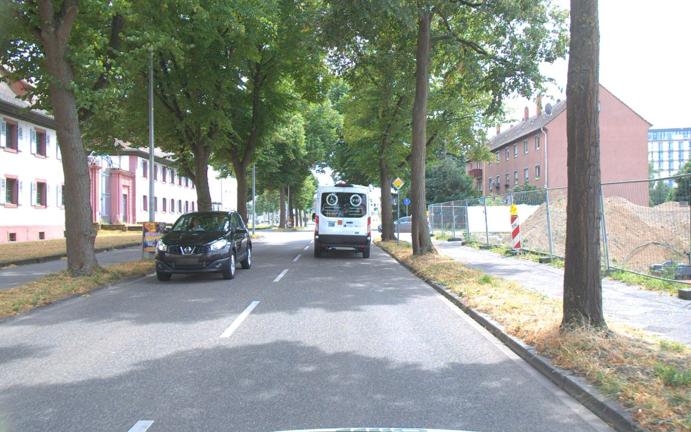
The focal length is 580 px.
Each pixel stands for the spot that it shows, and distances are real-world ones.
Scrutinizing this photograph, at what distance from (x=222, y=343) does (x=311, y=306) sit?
9.46 feet

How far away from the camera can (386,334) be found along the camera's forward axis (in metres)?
7.58

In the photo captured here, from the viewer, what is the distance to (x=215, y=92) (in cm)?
2417

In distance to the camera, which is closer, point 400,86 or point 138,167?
point 400,86

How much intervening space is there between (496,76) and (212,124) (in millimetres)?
12831

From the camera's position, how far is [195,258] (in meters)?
13.6

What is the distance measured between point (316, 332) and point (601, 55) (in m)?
4.62

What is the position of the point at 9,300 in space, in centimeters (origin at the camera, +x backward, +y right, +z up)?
(-992, -582, -143)

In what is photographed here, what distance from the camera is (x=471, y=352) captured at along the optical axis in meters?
6.57

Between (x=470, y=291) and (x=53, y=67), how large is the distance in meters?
9.32

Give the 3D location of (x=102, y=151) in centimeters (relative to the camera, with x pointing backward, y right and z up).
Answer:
(-2740, -1173, 277)

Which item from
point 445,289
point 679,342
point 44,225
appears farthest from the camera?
point 44,225

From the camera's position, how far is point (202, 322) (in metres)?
8.26

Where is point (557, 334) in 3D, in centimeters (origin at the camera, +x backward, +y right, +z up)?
(-630, 224, -127)

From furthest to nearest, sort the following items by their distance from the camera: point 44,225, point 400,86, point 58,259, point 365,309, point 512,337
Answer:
1. point 44,225
2. point 400,86
3. point 58,259
4. point 365,309
5. point 512,337

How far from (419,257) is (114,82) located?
1004cm

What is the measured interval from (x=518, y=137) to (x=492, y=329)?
5582 cm

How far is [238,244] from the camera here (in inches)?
548

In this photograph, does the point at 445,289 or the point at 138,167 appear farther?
the point at 138,167

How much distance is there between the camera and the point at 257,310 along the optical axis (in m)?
9.12

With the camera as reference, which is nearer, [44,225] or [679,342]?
[679,342]

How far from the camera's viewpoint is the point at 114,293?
38.0 ft

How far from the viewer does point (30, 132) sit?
3431 centimetres
